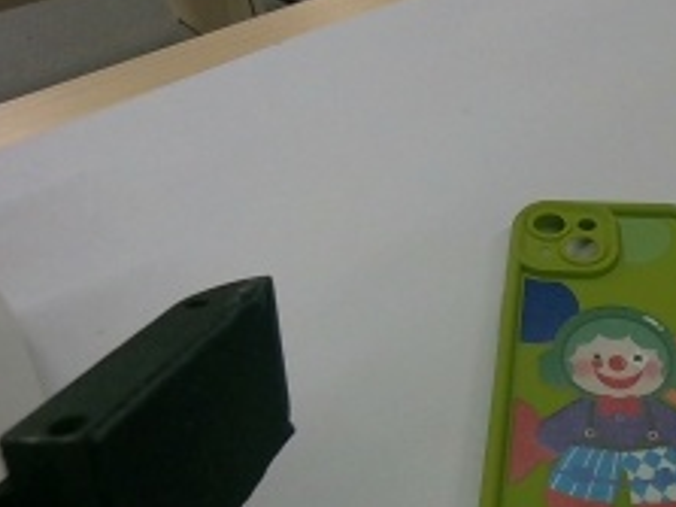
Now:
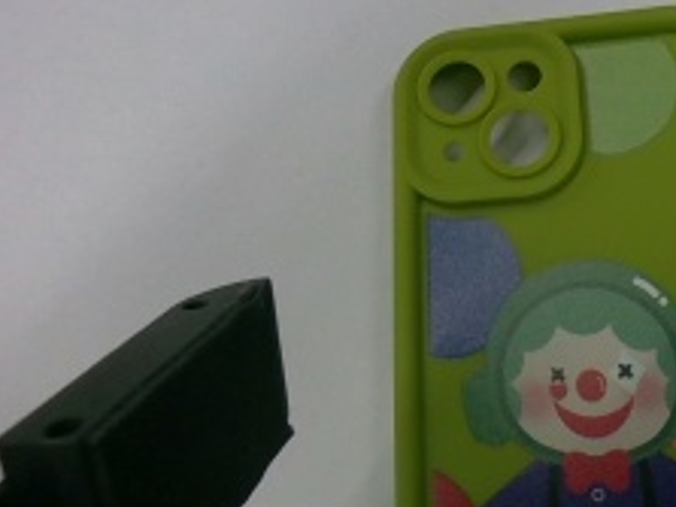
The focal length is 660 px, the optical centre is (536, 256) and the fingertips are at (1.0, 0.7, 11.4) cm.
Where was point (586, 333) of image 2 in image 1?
[615, 338]
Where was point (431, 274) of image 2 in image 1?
[525, 304]
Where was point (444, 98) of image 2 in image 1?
[541, 228]
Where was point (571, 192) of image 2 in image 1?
[610, 276]
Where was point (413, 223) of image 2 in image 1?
[517, 280]
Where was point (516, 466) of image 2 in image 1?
[568, 399]
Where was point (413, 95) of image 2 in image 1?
[525, 224]
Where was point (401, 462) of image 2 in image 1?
[496, 392]
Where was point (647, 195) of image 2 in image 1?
[653, 282]
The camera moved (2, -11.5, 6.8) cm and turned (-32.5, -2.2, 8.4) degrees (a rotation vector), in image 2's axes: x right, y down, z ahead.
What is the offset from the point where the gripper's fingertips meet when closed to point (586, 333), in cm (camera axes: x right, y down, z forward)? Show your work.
Match in image 1: (615, 338)
Lens distortion: small
Corrected for the turn = (615, 338) rotated by (32.5, 2.2, -8.4) degrees = (633, -74)
Disparity in y = -74 - 333 = -407 px
Pixels from centre = -74 - 256 = -330 px
Depth = (focal length * move down - pixels from centre * move ahead) / disparity = (660 * (-11.5) - (-330) * 6.8) / (-407) = (-7590 - (-2244)) / (-407) = -5346 / (-407) = 13.1 cm
Right of the camera = (x - centre x) * depth / focal length = (586 - 536) * 13.1 / 660 = 1.0 cm
Down from the camera = (y - centre y) * depth / focal length = (333 - 256) * 13.1 / 660 = 1.5 cm
Offset = (right, down, depth) - fingertips = (1.0, 1.5, 13.1) - (1.0, 0.7, 11.4) = (0.0, 0.8, 1.7) cm
Is that point where the fingertips would close? maybe
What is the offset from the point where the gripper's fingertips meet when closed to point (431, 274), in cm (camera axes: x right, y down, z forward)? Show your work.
Match in image 1: (525, 304)
Lens distortion: small
Corrected for the turn = (525, 304) rotated by (32.5, 2.2, -8.4) degrees = (529, -99)
Disparity in y = -99 - 274 = -373 px
Pixels from centre = -99 - 256 = -355 px
Depth = (focal length * move down - pixels from centre * move ahead) / disparity = (660 * (-11.5) - (-355) * 6.8) / (-373) = (-7590 - (-2414)) / (-373) = -5176 / (-373) = 13.9 cm
Right of the camera = (x - centre x) * depth / focal length = (431 - 536) * 13.9 / 660 = -2.2 cm
Down from the camera = (y - centre y) * depth / focal length = (274 - 256) * 13.9 / 660 = 0.4 cm
Offset = (right, down, depth) - fingertips = (-2.2, 0.4, 13.9) - (1.0, 0.7, 11.4) = (-3.2, -0.3, 2.5) cm
Is that point where the fingertips would close? no
